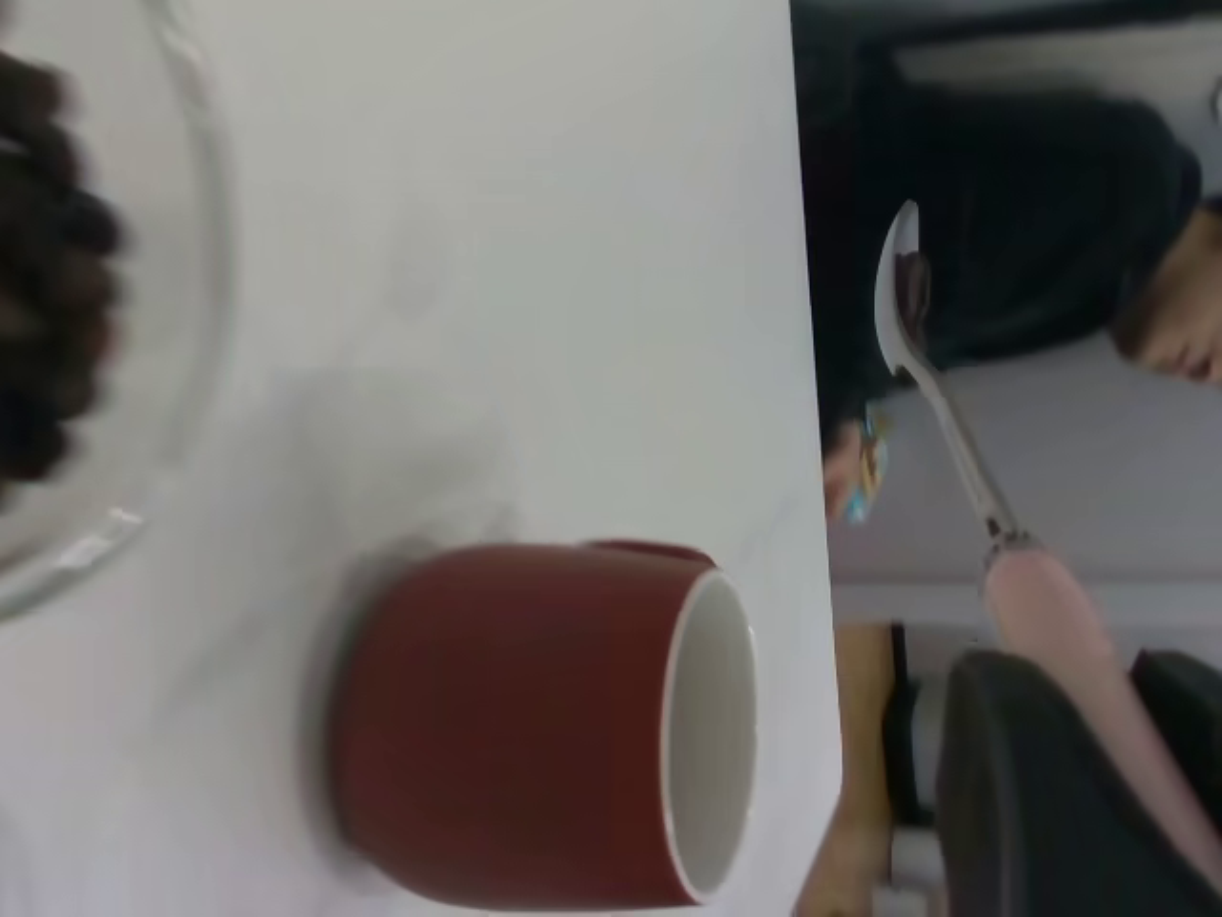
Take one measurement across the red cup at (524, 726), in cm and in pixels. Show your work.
Physical span ~ 11.8 cm
Edges: (327, 726), (755, 726)
Span in the image = 755 - 327 = 428 px
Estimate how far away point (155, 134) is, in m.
0.15
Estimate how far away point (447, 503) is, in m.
0.34
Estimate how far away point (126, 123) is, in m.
0.15
